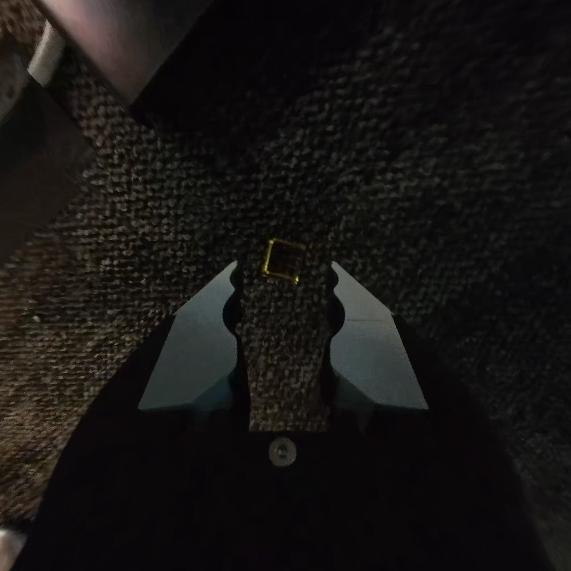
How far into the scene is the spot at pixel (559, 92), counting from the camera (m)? ~0.136 m
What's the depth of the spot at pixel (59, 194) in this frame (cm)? ~17.9 cm
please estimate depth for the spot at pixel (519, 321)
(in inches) ~7.0 in
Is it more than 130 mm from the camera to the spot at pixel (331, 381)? nope
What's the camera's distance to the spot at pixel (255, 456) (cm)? ~4.9 cm
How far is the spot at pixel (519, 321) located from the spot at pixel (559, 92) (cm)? ~14.3 cm
